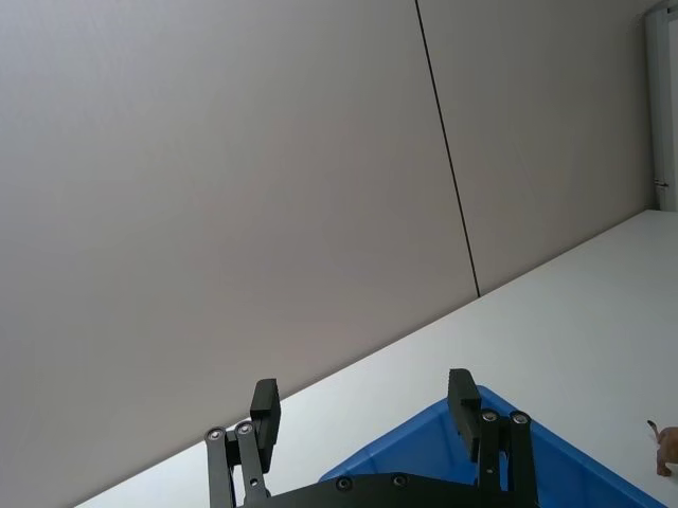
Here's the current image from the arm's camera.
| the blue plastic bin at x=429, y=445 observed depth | 37.0 cm |
